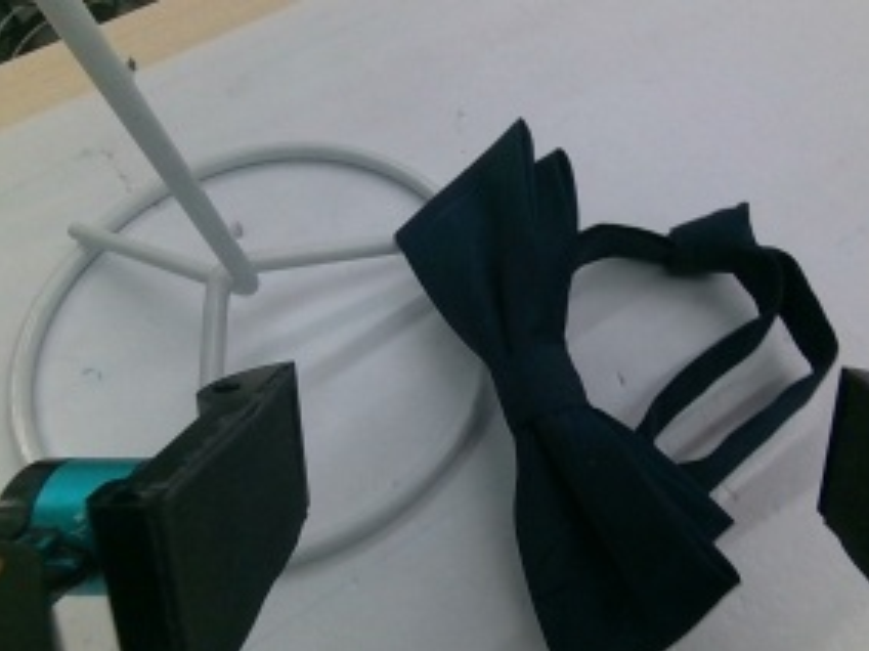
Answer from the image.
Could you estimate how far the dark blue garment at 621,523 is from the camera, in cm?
Its depth is about 12.8 cm.
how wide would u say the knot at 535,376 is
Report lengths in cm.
1.9 cm or so.
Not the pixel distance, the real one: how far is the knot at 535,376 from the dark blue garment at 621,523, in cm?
Looks like 3.8 cm.
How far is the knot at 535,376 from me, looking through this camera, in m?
It's 0.148 m away.
